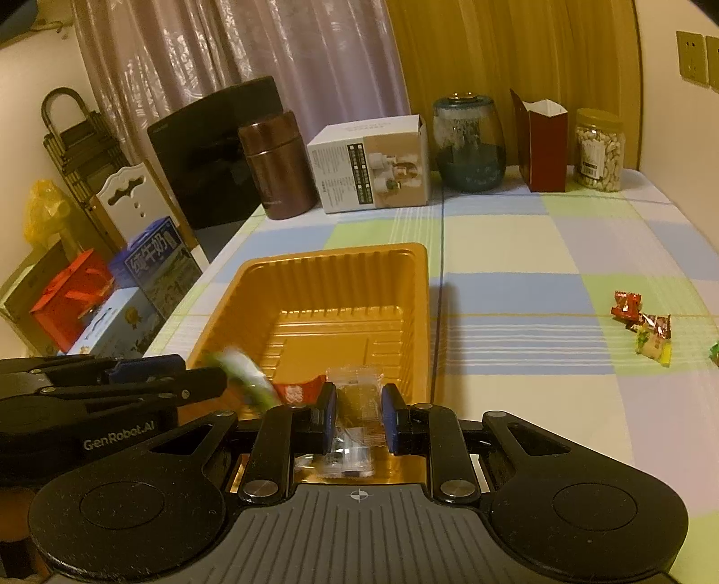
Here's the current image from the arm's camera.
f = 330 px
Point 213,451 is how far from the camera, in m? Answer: 0.068
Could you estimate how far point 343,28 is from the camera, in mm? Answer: 1040
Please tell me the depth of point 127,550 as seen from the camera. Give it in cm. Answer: 3.3
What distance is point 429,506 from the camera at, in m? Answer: 0.053
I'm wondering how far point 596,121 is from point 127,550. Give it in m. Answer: 0.671
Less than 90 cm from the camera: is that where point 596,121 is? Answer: Yes.
